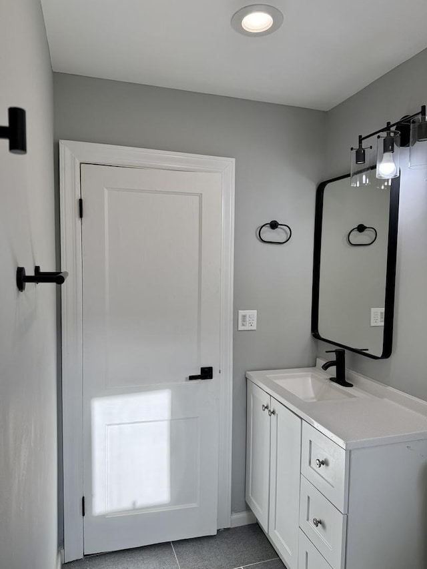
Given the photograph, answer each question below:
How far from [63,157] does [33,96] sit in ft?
2.46

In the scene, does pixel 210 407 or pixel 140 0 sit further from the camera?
pixel 210 407

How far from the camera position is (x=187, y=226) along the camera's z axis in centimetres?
224

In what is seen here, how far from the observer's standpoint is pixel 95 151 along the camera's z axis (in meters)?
2.07

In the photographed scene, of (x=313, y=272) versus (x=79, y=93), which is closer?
(x=79, y=93)

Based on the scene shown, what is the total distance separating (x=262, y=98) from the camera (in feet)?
7.64

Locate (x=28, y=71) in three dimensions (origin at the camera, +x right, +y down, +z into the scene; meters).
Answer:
(-0.53, -0.61, 1.17)

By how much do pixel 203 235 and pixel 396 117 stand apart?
1110 millimetres

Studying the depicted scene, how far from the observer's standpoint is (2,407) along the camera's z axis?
75 centimetres

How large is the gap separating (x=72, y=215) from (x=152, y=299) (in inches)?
23.4

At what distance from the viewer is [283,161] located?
2.44 metres

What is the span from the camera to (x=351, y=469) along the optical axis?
4.91ft

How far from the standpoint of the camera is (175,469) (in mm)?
2275

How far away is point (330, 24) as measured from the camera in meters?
1.62

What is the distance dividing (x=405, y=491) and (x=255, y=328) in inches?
44.1

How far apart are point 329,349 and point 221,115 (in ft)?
4.93

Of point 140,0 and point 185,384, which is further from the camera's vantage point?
point 185,384

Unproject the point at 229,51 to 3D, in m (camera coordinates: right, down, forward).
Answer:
(0.07, -1.05, 1.84)

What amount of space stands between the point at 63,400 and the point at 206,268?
1016 mm

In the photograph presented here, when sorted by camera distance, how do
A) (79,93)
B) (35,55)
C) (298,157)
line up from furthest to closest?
(298,157)
(79,93)
(35,55)

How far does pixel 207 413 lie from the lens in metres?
2.33

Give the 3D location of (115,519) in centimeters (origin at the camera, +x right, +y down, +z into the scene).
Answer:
(-52, 126, 219)

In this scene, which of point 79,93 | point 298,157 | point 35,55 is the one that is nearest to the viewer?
point 35,55
